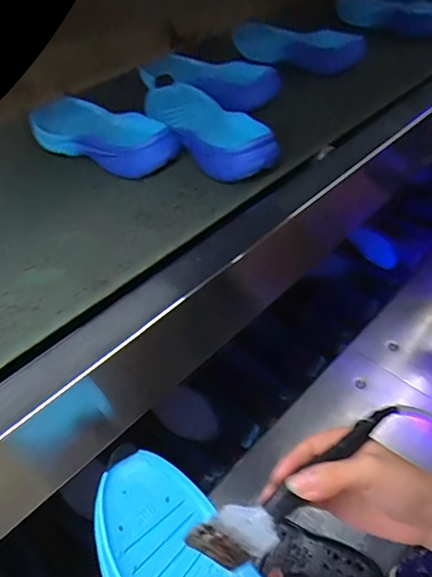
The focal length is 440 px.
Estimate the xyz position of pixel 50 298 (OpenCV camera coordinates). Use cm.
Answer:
(-14.1, 0.8, 37.7)

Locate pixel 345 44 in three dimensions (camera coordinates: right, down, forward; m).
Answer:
(0.199, -0.375, 0.682)

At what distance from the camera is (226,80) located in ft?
2.148

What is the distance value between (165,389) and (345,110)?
56.2 cm

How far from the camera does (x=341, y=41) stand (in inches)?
27.04

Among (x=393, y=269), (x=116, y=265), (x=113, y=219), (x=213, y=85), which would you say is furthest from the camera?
(x=393, y=269)

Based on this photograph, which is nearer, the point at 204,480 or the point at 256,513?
the point at 256,513

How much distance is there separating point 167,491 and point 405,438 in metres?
0.508

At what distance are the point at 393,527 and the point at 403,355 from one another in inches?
22.49

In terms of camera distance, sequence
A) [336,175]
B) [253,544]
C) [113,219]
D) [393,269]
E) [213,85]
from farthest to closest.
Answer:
[393,269]
[336,175]
[213,85]
[113,219]
[253,544]

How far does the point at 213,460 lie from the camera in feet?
2.425

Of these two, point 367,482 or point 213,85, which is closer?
point 367,482

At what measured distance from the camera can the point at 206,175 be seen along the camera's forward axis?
0.496m

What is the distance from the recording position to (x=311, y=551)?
0.566 meters

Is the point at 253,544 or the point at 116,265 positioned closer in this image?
the point at 253,544

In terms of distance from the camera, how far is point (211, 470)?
0.719 m

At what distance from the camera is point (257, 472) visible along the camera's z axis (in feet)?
2.219

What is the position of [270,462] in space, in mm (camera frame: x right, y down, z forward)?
(85, 269, 685)

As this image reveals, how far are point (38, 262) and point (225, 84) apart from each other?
1.324 ft

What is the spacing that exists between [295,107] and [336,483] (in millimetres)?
733

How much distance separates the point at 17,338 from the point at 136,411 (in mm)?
435

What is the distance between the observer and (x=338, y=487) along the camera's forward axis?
29.0cm

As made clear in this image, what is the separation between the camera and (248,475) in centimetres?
67.4
